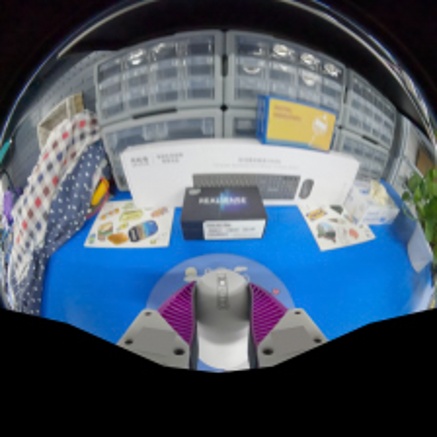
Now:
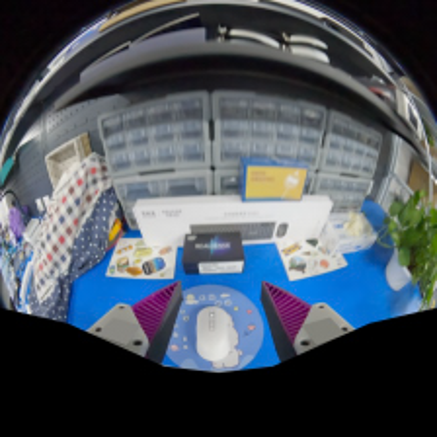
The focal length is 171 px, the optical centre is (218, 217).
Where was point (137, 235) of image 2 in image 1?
[126, 197]
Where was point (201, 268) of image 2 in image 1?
[207, 230]
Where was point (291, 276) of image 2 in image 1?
[321, 244]
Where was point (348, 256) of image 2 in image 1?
[374, 228]
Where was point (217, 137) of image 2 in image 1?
[231, 72]
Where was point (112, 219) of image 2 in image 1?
[97, 176]
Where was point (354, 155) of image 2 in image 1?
[373, 119]
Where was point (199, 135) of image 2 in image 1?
[210, 70]
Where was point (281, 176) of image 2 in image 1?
[309, 117]
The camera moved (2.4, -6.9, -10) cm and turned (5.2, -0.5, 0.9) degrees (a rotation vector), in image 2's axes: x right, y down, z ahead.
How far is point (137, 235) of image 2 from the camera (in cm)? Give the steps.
Same point in image 1: (126, 197)
Lens distortion: too large to triangulate
Depth ≈ 50.7 cm
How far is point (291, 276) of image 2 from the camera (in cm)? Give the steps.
Same point in image 1: (321, 244)
Lens distortion: too large to triangulate
Depth ≈ 38.2 cm
